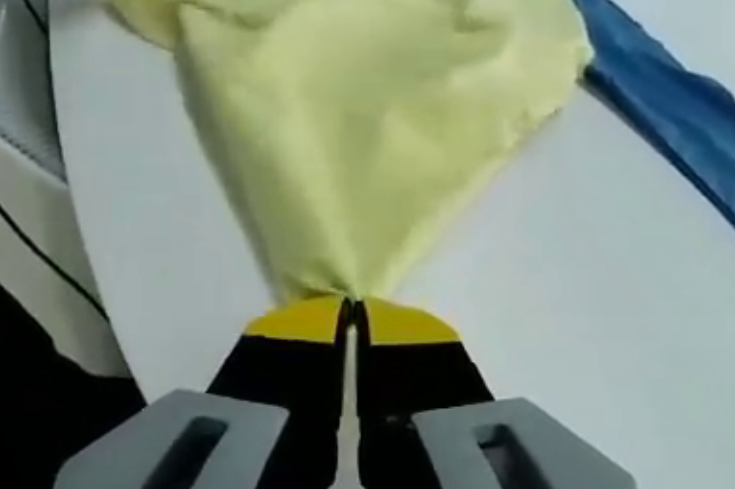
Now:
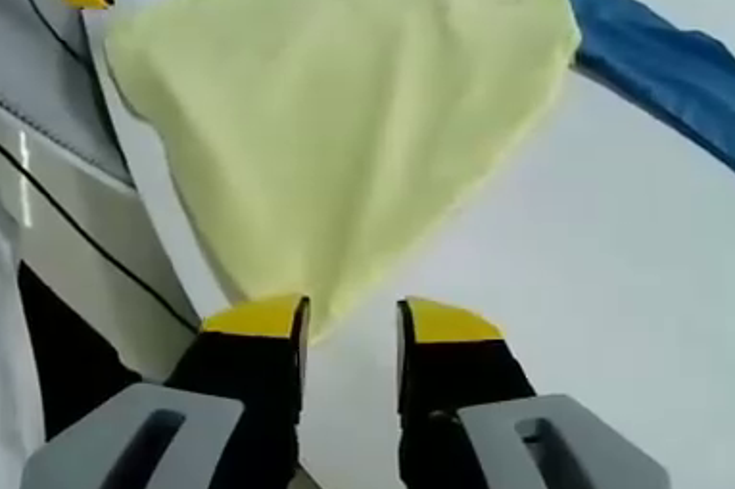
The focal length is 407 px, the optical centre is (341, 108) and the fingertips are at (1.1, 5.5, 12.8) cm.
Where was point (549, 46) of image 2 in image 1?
[560, 63]
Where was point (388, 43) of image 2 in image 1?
[399, 36]
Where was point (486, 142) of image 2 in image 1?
[489, 147]
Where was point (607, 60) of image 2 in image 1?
[621, 91]
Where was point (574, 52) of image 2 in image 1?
[584, 71]
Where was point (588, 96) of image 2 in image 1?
[592, 118]
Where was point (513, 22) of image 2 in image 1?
[525, 33]
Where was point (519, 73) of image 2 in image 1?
[527, 84]
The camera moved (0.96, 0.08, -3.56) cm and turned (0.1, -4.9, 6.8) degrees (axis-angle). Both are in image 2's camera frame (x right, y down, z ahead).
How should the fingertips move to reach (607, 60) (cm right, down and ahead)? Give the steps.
Match in image 1: (621, 91)
Lens distortion: too large to triangulate
Estimated depth ≈ 22.3 cm
Right of the camera ≈ 17.3 cm
Down from the camera ≈ -3.1 cm
Offset = (right, down, depth) − fingertips = (17.3, -3.1, 22.3) − (1.1, 5.5, 12.8) = (16.2, -8.6, 9.5) cm
Is that point where the fingertips would close? no
